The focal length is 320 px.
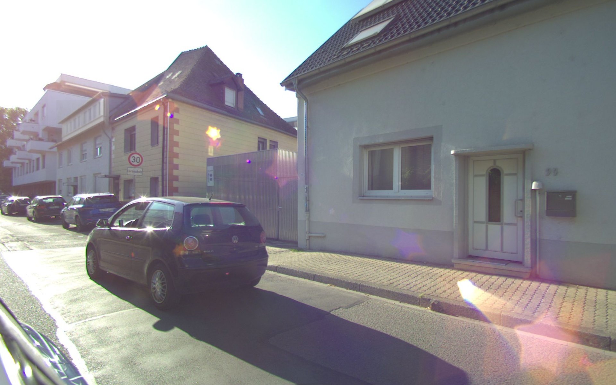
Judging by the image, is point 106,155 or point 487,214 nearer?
point 487,214

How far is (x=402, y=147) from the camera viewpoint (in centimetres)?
742

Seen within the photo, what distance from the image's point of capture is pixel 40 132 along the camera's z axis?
126ft

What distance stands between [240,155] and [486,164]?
27.0 feet

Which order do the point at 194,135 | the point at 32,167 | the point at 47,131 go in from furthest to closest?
the point at 32,167
the point at 47,131
the point at 194,135

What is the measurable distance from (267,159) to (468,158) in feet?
20.9

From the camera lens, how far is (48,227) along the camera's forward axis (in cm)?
1279

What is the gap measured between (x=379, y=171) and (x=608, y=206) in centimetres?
452

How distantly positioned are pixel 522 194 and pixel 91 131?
2734 centimetres

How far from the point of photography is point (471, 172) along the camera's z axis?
20.8 ft

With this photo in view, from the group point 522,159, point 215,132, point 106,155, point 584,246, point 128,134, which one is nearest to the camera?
point 584,246

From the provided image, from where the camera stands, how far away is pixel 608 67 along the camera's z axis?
479 cm

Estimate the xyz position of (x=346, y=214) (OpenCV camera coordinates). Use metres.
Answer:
(1.11, 0.56, 8.10)

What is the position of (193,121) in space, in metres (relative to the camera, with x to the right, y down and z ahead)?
(-5.69, -3.52, 16.63)

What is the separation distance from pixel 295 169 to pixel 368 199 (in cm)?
303

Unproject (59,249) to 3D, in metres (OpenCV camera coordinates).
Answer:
(-5.58, 1.29, 7.34)

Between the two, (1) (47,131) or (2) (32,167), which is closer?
(1) (47,131)

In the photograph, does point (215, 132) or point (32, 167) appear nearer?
point (215, 132)

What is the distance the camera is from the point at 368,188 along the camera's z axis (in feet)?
25.2

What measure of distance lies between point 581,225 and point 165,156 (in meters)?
15.1

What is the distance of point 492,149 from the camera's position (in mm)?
6090

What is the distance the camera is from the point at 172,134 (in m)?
15.5

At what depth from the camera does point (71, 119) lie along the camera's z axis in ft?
97.6
